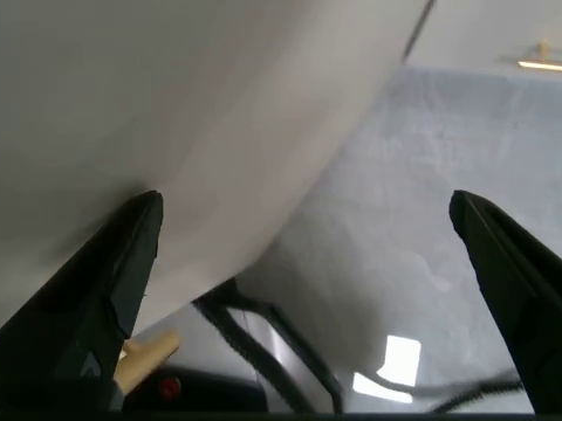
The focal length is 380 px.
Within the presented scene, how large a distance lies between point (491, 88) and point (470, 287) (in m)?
0.367

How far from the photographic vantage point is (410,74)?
0.705 metres

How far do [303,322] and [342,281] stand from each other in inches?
4.24

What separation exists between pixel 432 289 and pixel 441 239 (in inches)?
3.72

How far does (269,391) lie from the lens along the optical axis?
492mm

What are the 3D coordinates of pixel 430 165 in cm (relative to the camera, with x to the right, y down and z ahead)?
(27.9, -8.4, 71.5)

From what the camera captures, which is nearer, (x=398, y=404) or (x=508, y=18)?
(x=508, y=18)

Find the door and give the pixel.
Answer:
(142, 117)

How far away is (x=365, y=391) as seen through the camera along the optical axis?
0.707 metres

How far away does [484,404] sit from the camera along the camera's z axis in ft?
2.218

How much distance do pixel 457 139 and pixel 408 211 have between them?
161 mm

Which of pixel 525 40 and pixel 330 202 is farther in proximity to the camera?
pixel 330 202

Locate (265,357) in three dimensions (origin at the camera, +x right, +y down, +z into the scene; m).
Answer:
(-0.020, 0.188, 0.490)

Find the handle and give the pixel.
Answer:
(146,350)

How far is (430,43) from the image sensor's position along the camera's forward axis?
51.9 centimetres

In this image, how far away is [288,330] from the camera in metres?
0.503

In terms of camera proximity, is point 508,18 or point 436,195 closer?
point 508,18

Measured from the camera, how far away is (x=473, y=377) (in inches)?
26.89

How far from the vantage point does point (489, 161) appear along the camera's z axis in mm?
702
